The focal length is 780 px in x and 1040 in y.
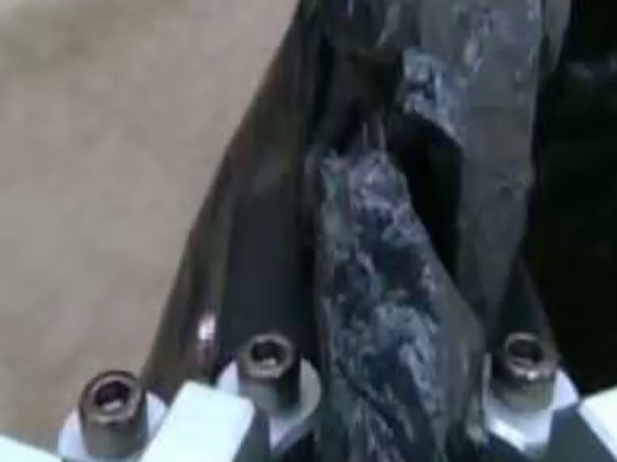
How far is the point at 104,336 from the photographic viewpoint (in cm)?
42.6

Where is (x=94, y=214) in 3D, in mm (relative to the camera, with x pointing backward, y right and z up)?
(-450, -124, 8)

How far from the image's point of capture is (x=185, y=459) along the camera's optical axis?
0.08m

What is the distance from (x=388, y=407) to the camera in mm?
88

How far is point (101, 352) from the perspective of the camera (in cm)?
42.2

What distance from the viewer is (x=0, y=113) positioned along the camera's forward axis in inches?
17.50

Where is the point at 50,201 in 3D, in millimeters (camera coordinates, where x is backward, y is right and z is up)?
(-439, -147, 13)

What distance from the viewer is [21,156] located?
441mm

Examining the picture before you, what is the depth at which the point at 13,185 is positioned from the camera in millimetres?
432

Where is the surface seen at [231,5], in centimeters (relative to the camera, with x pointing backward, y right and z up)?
(-55.9, -5.6, 12.3)

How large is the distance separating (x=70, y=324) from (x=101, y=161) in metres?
0.08

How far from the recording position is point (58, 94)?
0.47m

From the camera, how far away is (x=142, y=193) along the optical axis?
0.47 metres
